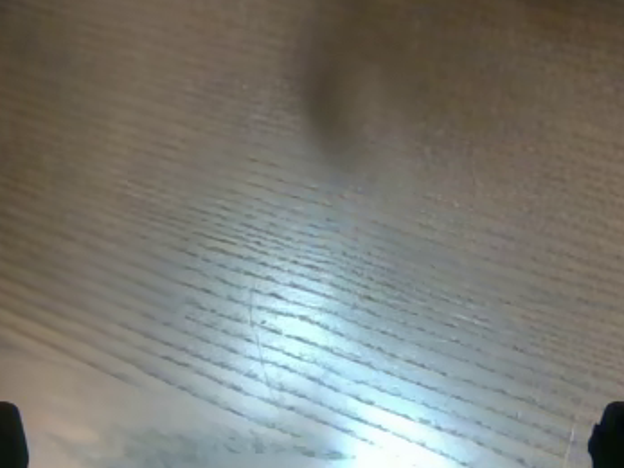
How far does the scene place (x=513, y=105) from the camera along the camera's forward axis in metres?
0.197

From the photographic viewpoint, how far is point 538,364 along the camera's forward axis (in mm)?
212

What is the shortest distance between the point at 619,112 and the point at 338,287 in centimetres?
11.2

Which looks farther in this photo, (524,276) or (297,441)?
(297,441)

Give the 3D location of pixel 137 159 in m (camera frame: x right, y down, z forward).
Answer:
(-0.066, -0.028, 0.221)

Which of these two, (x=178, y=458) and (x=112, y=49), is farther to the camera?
(x=178, y=458)

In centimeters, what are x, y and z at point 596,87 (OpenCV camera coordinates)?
(9.3, -4.8, 19.2)

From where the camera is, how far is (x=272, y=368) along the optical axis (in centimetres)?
22.8

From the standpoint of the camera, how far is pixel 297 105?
208 mm

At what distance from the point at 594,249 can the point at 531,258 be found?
0.83 inches

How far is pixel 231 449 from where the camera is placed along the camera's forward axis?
0.781 feet

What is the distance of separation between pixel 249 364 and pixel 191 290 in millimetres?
37

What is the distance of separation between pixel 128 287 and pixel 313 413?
0.089 meters

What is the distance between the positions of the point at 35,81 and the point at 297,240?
11.8cm

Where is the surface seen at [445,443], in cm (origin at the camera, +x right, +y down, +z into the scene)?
(5.1, 8.0, 22.3)

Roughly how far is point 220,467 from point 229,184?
0.384ft

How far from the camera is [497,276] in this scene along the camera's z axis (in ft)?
0.684

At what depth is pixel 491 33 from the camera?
19.4 cm

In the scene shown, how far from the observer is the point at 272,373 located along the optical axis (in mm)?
229

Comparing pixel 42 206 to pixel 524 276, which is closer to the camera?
pixel 524 276

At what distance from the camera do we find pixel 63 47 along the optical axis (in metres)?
0.218
